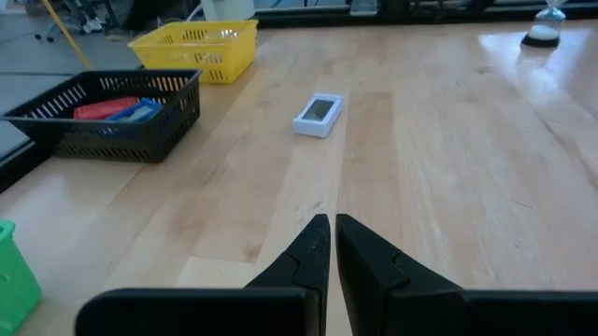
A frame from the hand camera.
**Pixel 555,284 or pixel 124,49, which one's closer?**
pixel 555,284

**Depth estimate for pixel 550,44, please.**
about 17.0 in

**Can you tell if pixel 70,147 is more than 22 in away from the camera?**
no

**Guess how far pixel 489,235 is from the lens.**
about 7.8 in

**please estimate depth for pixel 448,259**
about 7.4 in

